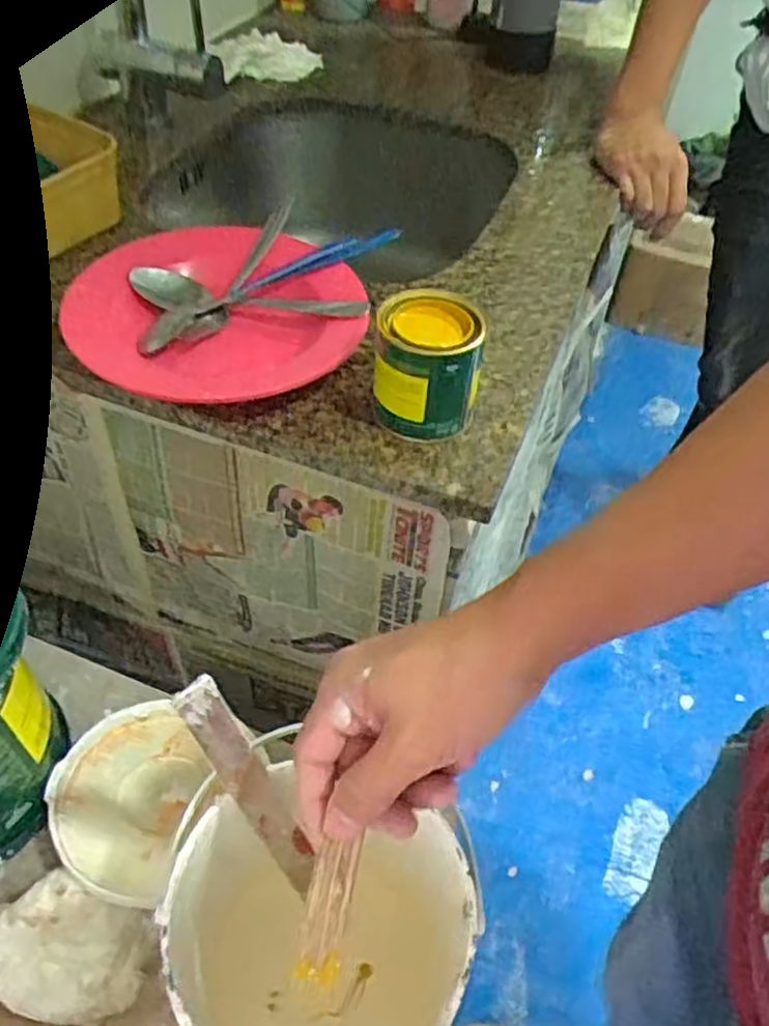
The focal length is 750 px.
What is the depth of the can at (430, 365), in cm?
51.4
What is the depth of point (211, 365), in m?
0.554
